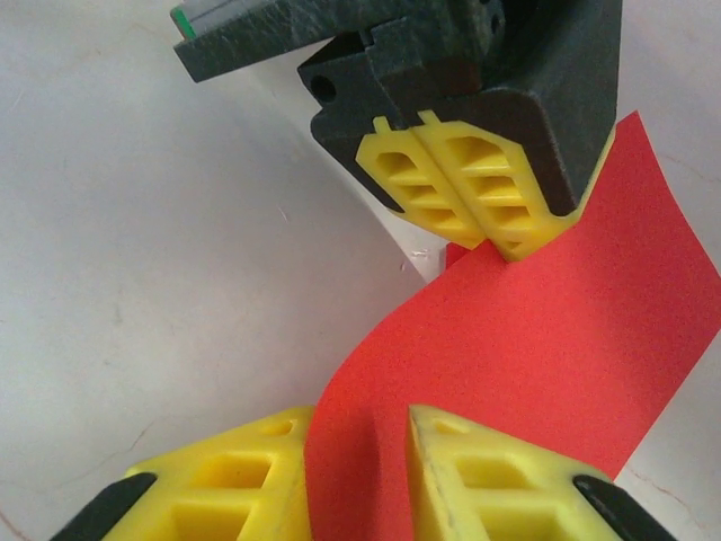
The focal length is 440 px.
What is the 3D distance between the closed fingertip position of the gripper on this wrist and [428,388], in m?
0.048

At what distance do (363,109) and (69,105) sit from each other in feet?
0.355

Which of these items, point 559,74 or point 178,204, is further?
point 178,204

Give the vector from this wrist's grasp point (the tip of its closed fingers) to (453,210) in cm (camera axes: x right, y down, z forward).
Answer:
(2.2, -4.9, 1.7)

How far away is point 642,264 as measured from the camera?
7.38 inches

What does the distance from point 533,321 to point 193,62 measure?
0.435 feet

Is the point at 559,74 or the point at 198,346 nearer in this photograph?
the point at 559,74

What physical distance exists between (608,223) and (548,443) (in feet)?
0.312

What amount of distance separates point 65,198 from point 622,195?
0.210 metres

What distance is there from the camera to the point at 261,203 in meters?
0.149

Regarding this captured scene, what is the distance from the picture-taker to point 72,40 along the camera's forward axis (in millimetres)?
149

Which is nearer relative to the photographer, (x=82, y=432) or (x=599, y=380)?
(x=82, y=432)

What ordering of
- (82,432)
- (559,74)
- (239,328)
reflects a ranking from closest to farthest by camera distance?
1. (559,74)
2. (82,432)
3. (239,328)

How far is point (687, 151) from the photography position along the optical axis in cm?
24.1

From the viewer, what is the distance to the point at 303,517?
0.074m

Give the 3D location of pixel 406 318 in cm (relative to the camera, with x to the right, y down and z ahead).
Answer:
(1.5, 1.5, 14.0)

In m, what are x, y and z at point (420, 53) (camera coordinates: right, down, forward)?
(0.010, -0.034, 0.068)

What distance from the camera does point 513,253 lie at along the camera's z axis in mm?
124

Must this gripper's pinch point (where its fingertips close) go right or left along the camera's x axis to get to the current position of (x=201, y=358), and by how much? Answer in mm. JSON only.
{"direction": "left", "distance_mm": 46}

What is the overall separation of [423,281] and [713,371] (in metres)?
0.138

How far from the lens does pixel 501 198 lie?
0.096m

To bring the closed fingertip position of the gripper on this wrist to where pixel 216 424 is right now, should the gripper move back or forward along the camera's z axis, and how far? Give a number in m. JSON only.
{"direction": "forward", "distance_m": 0.027}

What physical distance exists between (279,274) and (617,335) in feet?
0.434

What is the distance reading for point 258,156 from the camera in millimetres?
155

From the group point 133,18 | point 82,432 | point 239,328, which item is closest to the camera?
point 82,432

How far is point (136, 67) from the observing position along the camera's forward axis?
153mm

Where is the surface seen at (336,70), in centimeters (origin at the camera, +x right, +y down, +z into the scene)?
(-0.4, -3.8, 8.3)
